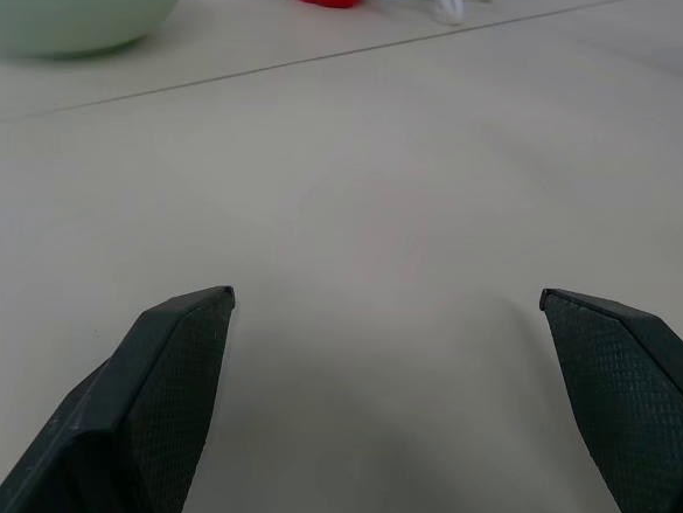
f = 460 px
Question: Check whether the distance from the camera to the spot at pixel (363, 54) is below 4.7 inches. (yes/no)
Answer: No.

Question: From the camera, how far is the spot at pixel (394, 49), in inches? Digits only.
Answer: 10.2

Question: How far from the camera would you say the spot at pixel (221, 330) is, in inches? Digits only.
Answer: 3.7

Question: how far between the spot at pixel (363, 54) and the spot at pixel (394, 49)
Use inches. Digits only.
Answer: 0.8

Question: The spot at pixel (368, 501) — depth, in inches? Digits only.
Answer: 3.3

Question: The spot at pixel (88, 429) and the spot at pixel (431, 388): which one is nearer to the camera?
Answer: spot at pixel (88, 429)

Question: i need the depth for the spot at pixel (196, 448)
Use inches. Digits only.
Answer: 3.0

